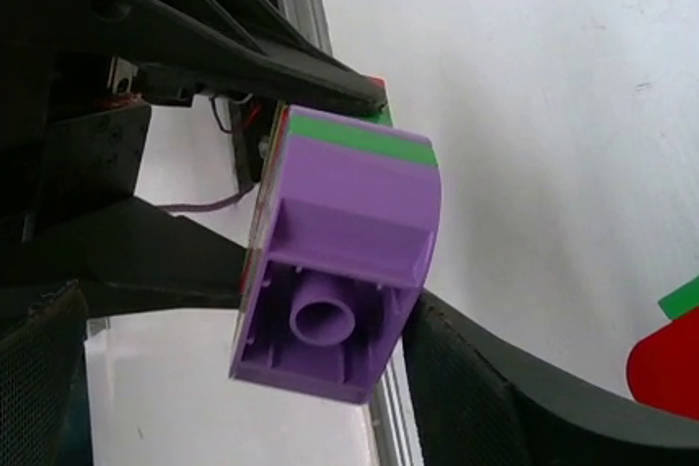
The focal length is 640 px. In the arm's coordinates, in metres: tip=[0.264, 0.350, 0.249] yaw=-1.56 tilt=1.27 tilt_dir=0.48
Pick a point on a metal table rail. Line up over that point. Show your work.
Metal table rail: at (318, 5)
Going straight down, the gripper lands at: (657, 304)
Error right in the picture ≈ -0.254 m
Error up in the picture ≈ 0.241 m
Picture right, in the arm's axes = (cos(yaw), sin(yaw)) = (cos(-1.56), sin(-1.56)) = (0.011, -1.000)
Picture up, in the arm's axes = (-sin(yaw), cos(yaw)) = (1.000, 0.011)
Move = error right · picture right + error up · picture up = -0.254 · (0.011, -1.000) + 0.241 · (1.000, 0.011) = (0.238, 0.257) m
Goal = tip + move = (0.264, 0.350) + (0.238, 0.257) = (0.502, 0.607) m
Length of the move = √(0.238² + 0.257²) = 0.350 m
Lined up to begin with (within 0.02 m)? 0.350 ≥ 0.02, so no
